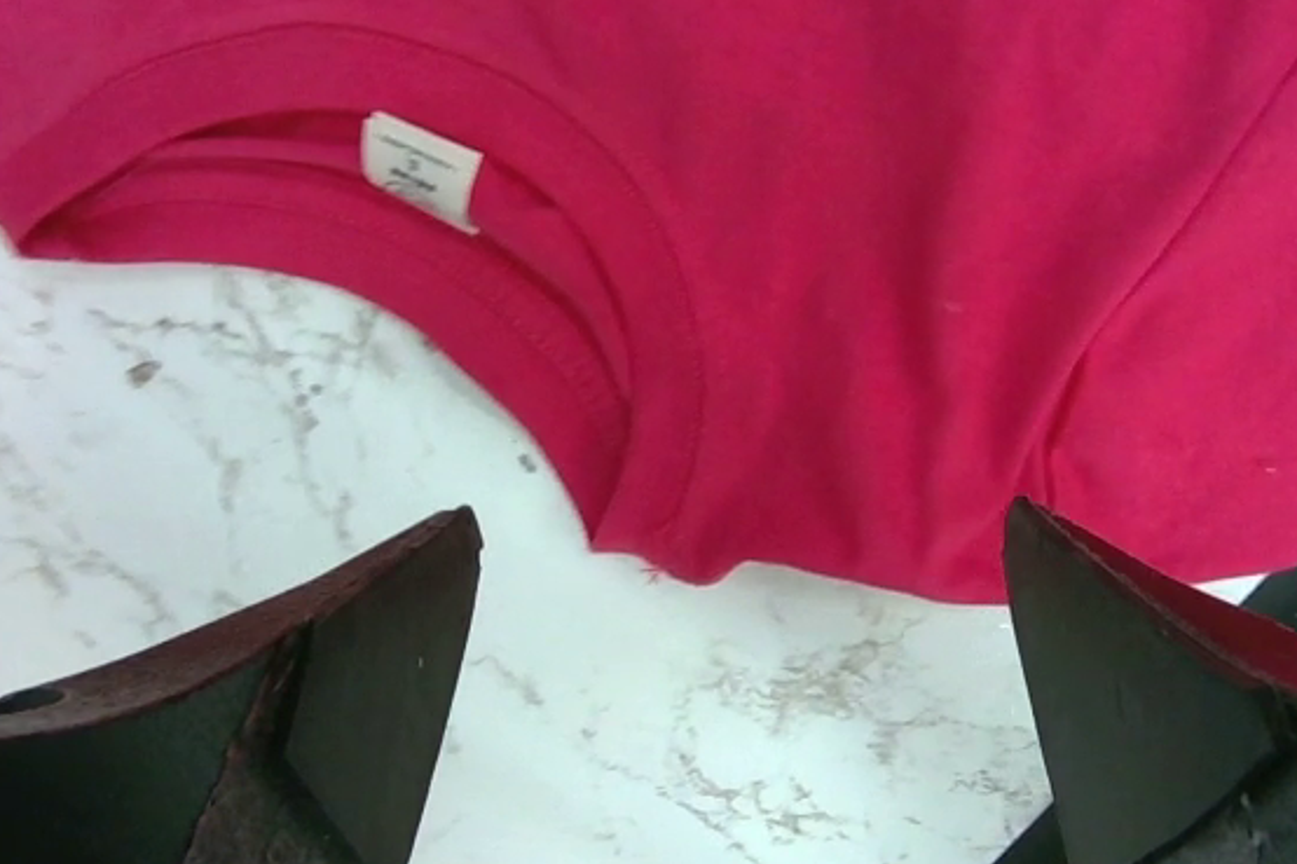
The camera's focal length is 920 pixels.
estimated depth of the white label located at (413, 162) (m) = 0.222
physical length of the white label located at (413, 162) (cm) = 3.0
